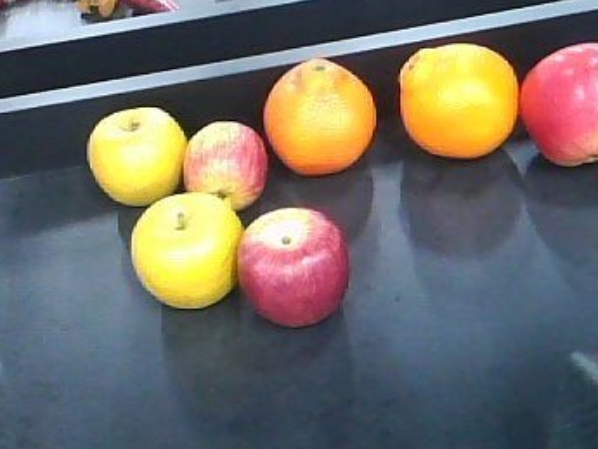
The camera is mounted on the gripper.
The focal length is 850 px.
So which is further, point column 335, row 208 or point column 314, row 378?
point column 335, row 208
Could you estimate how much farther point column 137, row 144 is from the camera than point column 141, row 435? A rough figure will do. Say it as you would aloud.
one hundred twenty-three millimetres
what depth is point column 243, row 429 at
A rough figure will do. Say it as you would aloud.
five hundred thirty-eight millimetres
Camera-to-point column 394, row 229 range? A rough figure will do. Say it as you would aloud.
six hundred fifty-six millimetres
